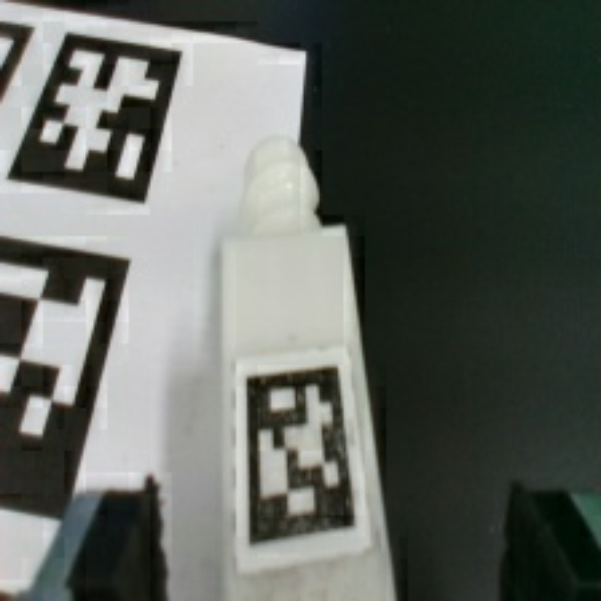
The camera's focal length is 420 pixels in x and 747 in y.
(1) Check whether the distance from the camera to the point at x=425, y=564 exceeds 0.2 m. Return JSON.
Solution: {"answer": false}
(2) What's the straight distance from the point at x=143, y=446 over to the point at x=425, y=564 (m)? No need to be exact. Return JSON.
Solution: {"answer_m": 0.07}
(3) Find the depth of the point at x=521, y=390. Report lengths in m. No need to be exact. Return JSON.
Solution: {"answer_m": 0.13}
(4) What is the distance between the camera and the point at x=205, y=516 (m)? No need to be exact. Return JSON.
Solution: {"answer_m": 0.11}
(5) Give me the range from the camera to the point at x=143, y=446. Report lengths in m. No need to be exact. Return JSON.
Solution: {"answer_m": 0.11}
